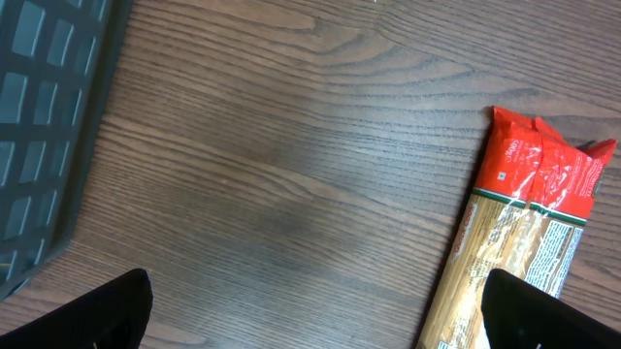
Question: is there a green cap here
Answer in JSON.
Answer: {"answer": false}

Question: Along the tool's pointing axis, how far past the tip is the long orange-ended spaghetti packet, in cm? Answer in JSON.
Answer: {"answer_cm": 11.3}

